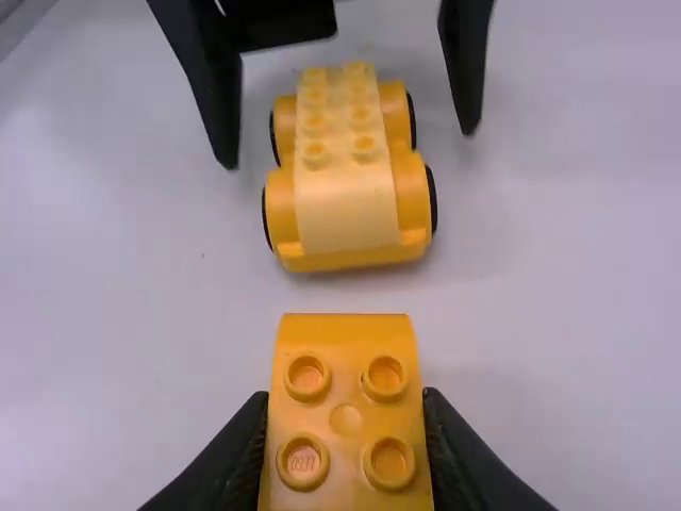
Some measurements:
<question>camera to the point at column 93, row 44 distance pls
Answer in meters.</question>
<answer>0.312</answer>
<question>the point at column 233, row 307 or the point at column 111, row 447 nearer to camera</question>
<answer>point at column 111, row 447</answer>
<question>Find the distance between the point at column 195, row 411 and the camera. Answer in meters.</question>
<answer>0.133</answer>
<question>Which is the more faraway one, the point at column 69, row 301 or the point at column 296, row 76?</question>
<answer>point at column 296, row 76</answer>
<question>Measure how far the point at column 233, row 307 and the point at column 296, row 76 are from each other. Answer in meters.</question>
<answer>0.157</answer>
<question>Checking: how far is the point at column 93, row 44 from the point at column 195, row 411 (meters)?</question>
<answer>0.311</answer>
